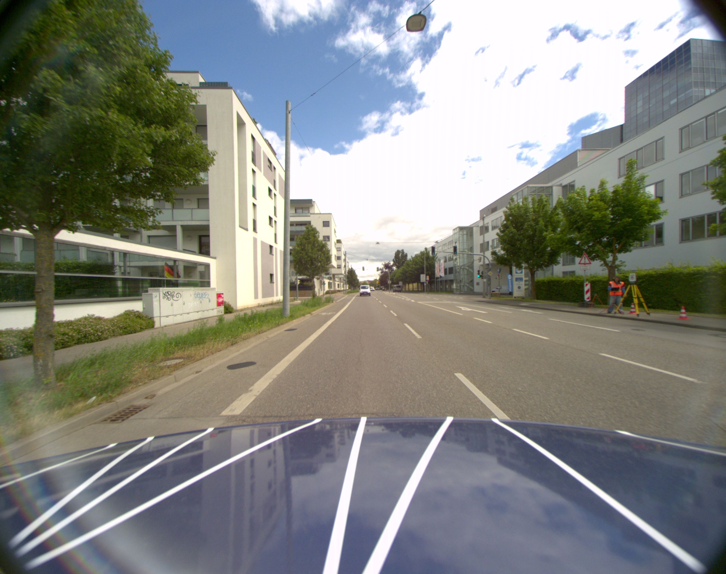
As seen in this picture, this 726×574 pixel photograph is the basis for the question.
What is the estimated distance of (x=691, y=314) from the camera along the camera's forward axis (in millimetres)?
11290

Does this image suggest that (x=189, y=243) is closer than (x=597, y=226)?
No

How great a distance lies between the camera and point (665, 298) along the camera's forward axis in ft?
46.0

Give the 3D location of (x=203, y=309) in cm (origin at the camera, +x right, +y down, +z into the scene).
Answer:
(-846, 101, 1342)

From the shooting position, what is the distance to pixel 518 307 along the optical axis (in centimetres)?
1751

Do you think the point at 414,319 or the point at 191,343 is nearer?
the point at 191,343

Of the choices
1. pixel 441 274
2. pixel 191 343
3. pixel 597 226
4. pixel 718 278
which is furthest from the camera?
pixel 441 274

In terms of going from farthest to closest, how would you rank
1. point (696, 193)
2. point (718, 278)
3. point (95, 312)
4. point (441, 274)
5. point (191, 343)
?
point (441, 274) → point (696, 193) → point (718, 278) → point (95, 312) → point (191, 343)

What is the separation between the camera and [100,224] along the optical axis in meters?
4.84

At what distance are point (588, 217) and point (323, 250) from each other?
19103 millimetres

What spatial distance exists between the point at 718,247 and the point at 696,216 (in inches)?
113

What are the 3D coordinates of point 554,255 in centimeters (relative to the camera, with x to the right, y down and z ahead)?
(1600, -288, 2144)

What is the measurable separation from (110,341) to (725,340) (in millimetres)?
18520

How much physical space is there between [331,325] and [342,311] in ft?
21.3

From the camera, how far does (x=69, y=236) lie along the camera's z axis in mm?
3900

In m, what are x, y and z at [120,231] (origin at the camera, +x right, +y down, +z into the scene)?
(-4.90, -1.17, 5.13)

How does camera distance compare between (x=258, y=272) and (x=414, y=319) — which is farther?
(x=258, y=272)

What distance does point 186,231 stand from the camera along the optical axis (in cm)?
1993

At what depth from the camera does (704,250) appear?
19.3m

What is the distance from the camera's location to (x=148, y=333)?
9.89 metres

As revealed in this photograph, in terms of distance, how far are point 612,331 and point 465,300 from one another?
664 inches

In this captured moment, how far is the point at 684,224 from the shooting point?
20828 mm

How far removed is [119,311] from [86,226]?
29.8ft
